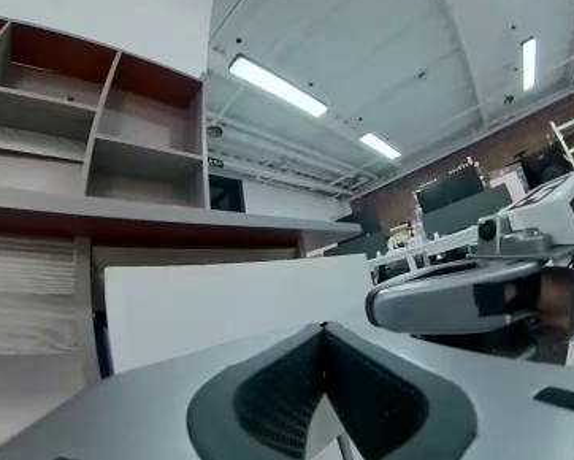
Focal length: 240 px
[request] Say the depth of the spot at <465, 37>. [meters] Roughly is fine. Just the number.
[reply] 1.7
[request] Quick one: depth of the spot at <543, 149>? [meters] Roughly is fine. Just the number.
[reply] 2.6
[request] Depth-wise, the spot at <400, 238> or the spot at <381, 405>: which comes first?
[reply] spot at <381, 405>
